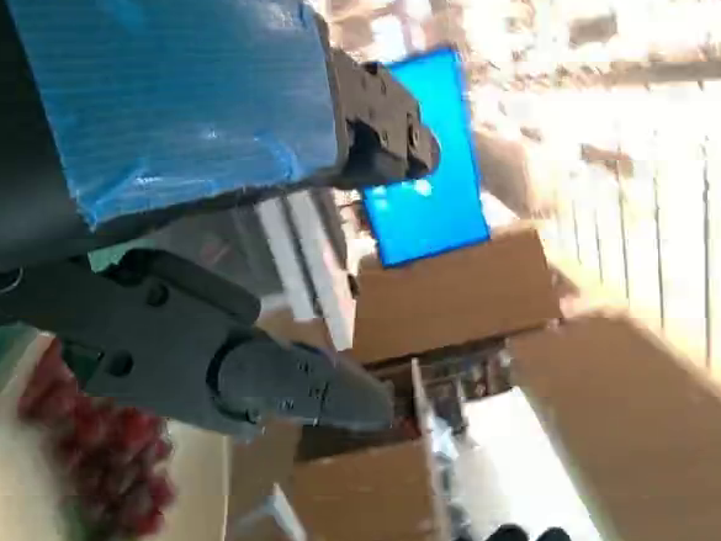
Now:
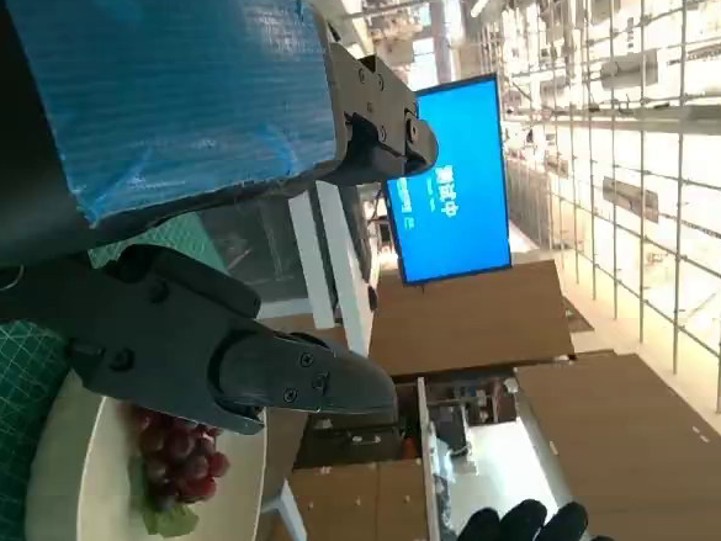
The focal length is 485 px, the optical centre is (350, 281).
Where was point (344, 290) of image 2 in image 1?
[322, 284]
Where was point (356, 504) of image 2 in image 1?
[360, 491]
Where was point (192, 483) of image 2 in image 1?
[136, 519]
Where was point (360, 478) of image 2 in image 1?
[361, 466]
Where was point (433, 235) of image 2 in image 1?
[407, 216]
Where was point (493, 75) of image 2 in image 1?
[457, 46]
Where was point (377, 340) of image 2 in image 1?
[362, 324]
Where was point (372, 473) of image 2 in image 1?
[374, 459]
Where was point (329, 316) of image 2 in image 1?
[307, 308]
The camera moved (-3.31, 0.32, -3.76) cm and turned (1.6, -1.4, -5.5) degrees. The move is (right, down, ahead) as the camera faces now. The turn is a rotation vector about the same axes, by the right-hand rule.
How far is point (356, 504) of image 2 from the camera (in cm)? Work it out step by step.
Same point in image 1: (360, 491)
Lens distortion: small
Without the rotation = (360, 491) rotated by (-1.6, 1.4, 5.5) degrees = (351, 508)
Shift in x = 351 - 356 = -5 px, too small to triangulate
Estimated depth ≈ 251.6 cm
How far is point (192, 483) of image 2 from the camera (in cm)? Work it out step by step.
Same point in image 1: (136, 519)
Lens distortion: small
Without the rotation = (136, 519) rotated by (-1.6, 1.4, 5.5) degrees = (125, 512)
Shift in x = 125 - 192 = -67 px
Pixels from centre = 125 - 350 = -225 px
Depth = (focal length · move right - pixels from centre · move ahead) / shift = (485 · (-3.31) - (-225) · (-3.76)) / (-67) = (-1605.35 - 846) / (-67) = -2451.35 / (-67) = 36.6 cm
